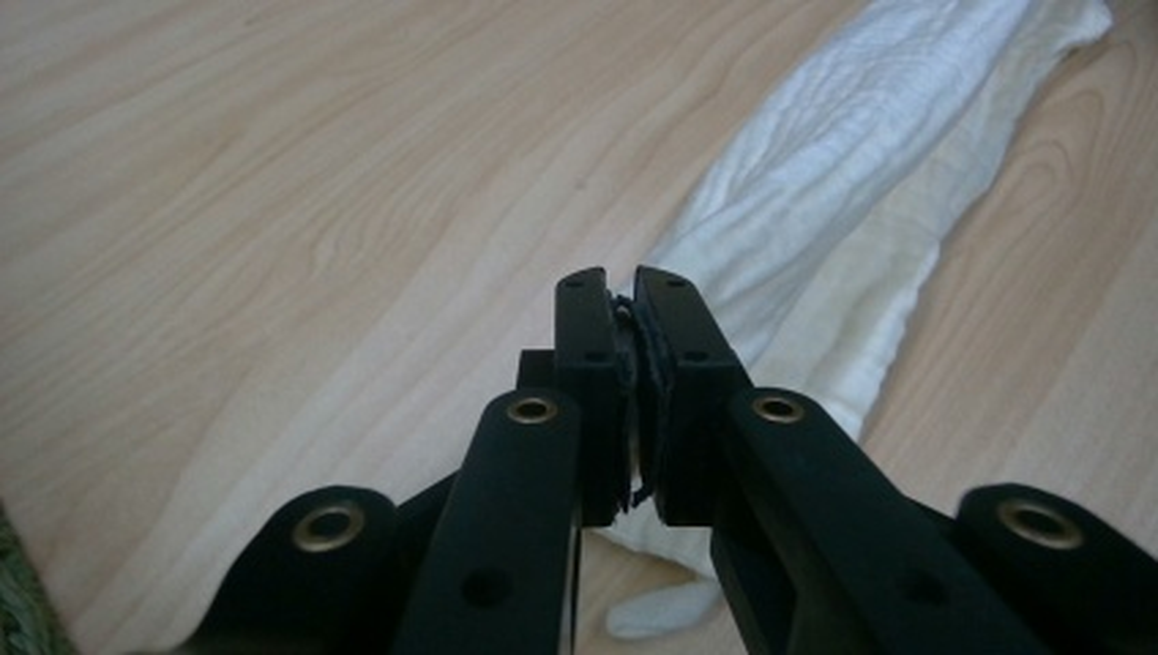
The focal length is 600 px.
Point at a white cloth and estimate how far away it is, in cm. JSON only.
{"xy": [845, 178], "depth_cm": 19.4}
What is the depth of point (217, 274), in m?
0.195
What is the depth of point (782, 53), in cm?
24.4
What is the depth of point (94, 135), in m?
0.233
